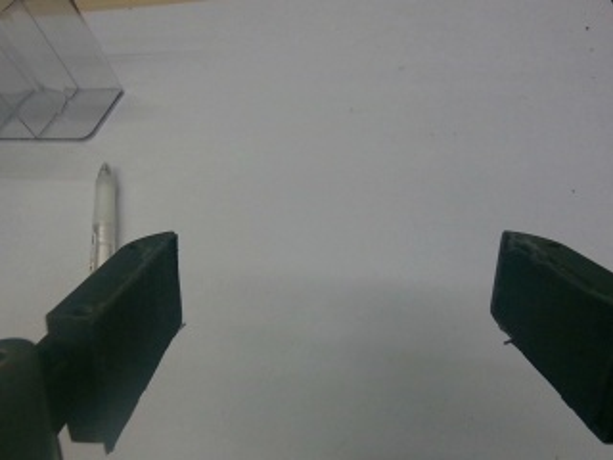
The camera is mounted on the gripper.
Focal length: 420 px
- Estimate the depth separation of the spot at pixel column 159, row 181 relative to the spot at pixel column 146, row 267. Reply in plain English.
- The front-to-back separation from the spot at pixel column 146, row 267 back to the spot at pixel column 159, row 181 is 0.164 m.
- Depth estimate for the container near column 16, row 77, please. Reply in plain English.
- The picture puts the container near column 16, row 77 at a depth of 0.251 m.
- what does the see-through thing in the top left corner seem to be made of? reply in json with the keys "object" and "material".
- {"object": "see-through holder", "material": "clear plastic"}
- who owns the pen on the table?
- i can't tell who owns it from a photo.
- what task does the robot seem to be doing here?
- probably putting a pen in a holder
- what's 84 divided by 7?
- it's 12
